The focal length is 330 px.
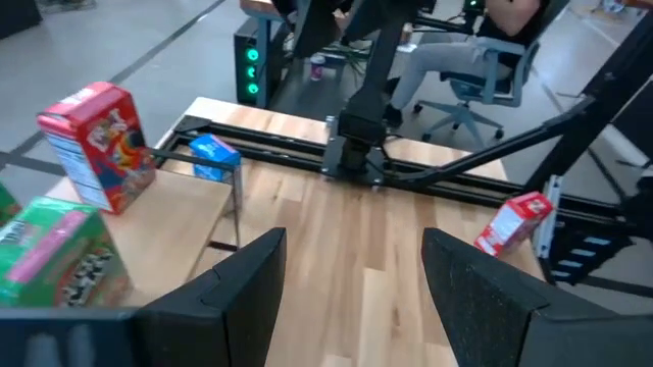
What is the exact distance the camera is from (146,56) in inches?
104.74

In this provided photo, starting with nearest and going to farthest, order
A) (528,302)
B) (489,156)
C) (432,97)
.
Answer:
(528,302) < (489,156) < (432,97)

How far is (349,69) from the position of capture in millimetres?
2680

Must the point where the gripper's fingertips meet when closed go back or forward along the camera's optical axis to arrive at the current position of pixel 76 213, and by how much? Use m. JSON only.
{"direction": "forward", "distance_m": 0.115}

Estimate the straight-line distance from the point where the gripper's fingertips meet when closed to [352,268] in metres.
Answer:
0.447

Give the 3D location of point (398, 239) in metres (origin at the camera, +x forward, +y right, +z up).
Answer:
(0.597, 0.126, -0.095)

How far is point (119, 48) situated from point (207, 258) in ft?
9.650

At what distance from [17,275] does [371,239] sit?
0.477 metres

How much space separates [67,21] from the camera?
114.08 inches

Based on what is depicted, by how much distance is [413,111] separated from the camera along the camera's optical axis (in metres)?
2.563

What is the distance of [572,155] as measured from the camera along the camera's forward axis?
587 mm

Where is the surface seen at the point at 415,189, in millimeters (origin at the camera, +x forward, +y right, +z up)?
(689, 182, -6)

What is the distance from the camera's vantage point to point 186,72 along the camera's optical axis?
8.417ft

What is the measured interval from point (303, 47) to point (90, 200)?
0.955 ft

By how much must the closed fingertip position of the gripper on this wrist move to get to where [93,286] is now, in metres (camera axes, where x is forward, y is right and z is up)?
(0.142, -0.191, -0.059)

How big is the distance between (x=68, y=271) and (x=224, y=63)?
111.66 inches

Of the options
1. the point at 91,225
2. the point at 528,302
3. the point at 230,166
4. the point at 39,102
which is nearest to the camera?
the point at 528,302

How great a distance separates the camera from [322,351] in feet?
1.451

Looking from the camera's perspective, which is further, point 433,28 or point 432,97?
point 432,97

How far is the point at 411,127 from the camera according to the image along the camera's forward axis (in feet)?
7.880

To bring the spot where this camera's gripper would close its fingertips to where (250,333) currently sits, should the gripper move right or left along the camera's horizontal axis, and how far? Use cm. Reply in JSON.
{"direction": "left", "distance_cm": 2.7}

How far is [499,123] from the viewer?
2.691 m

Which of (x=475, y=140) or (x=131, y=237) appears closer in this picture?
(x=131, y=237)

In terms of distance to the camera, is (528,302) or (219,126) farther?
(219,126)

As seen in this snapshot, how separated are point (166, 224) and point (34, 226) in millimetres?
164

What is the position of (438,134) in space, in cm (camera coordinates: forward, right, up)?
(241.3, 80.2, 38.3)

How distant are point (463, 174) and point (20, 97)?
8.758 ft
